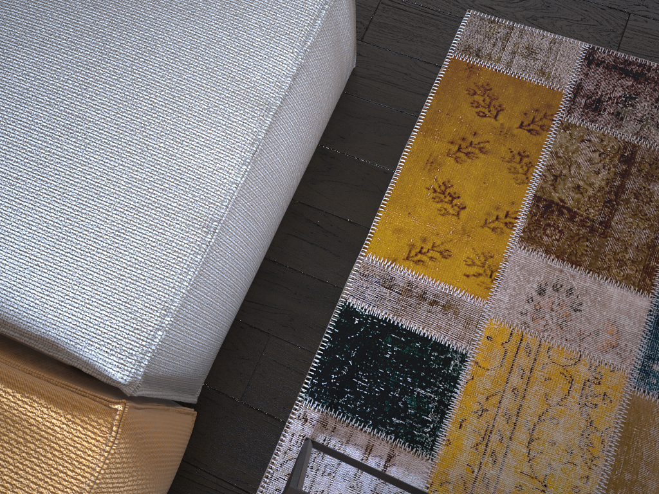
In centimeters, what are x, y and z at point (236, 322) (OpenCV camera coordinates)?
(-20, 16, 123)

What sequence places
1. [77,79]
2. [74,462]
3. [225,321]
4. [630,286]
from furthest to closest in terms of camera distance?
[630,286]
[225,321]
[77,79]
[74,462]

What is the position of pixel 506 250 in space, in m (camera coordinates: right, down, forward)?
(0.38, 0.00, 1.22)

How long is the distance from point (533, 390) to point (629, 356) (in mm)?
205

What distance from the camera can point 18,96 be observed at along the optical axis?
3.16 ft

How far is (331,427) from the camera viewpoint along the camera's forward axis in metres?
1.14

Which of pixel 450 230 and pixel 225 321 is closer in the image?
pixel 225 321

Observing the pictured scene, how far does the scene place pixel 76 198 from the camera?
92 centimetres

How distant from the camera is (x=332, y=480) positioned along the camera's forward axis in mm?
1112

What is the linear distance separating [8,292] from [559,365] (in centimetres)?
101

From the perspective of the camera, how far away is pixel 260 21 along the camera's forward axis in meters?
1.02

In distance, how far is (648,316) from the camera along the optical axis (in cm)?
116

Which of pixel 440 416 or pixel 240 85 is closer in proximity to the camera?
pixel 240 85

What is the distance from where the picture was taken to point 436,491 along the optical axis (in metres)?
1.09

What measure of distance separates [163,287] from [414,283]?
1.79 feet

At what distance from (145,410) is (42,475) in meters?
0.18

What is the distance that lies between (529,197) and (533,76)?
312mm

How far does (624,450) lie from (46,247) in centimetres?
110

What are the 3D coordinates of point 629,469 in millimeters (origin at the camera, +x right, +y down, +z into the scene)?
(566, 414, 1078)

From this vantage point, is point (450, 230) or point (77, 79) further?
point (450, 230)

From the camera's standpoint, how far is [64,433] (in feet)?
2.70

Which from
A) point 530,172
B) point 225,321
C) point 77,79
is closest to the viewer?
point 77,79

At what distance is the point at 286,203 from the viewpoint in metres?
1.17
